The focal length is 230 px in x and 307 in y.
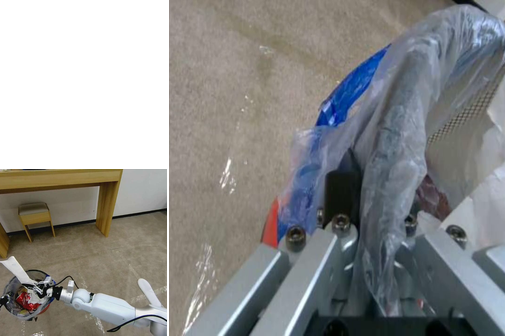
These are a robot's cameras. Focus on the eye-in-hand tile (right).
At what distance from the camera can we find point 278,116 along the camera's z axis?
1.954 feet

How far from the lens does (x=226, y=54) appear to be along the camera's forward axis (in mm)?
588

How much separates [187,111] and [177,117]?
0.87 inches

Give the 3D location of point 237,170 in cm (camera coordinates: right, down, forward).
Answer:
(-21.9, 0.5, 50.7)

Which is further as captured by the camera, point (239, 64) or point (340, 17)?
point (340, 17)

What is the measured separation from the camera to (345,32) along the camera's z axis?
82.4cm

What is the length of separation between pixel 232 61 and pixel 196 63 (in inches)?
3.25

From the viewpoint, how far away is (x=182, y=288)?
413 millimetres

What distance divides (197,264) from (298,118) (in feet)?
1.121

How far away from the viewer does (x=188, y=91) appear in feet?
1.693

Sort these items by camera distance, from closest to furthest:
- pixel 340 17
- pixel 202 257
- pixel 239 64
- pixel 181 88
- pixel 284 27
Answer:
pixel 202 257, pixel 181 88, pixel 239 64, pixel 284 27, pixel 340 17

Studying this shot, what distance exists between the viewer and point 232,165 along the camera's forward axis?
0.507 metres

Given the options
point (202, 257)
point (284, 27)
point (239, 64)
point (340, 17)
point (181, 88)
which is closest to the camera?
point (202, 257)

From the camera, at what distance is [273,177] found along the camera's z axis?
0.535 metres

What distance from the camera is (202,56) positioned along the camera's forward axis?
55.6 cm

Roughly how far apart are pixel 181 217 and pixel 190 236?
0.034 m

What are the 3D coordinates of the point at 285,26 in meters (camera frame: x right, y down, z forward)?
(-0.162, -0.334, 0.718)

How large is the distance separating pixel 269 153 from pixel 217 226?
0.168 meters

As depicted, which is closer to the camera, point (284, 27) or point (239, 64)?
point (239, 64)

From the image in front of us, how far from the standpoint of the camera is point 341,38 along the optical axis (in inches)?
31.79

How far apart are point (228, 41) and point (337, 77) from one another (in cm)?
32.3

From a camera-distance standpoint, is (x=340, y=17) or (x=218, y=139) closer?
(x=218, y=139)

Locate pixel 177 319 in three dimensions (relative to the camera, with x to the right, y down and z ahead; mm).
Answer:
(-280, 200, 401)
